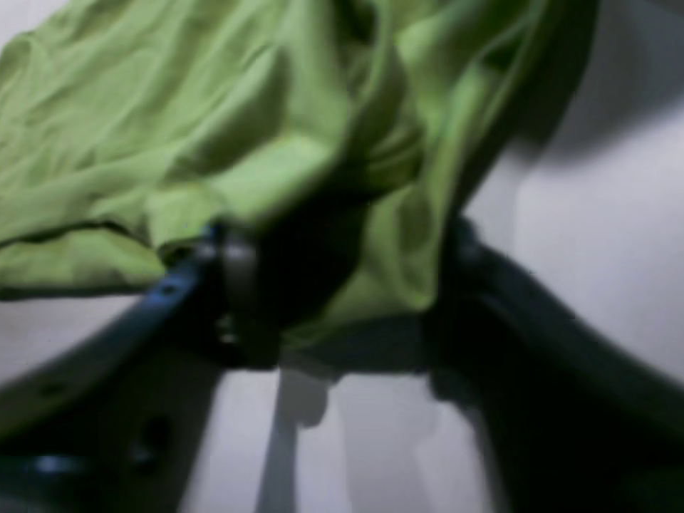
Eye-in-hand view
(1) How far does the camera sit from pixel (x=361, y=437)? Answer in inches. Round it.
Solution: The camera is 5 in from pixel (x=361, y=437).
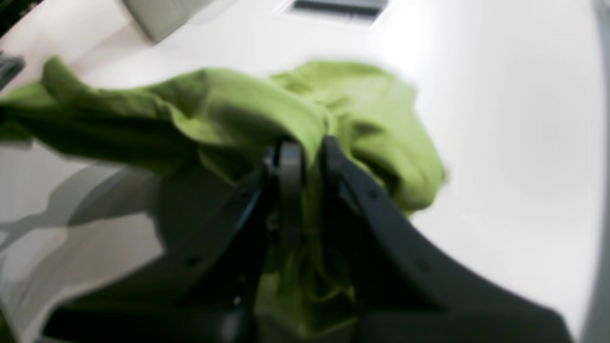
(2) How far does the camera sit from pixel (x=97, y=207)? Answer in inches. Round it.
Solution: The camera is 13 in from pixel (x=97, y=207).
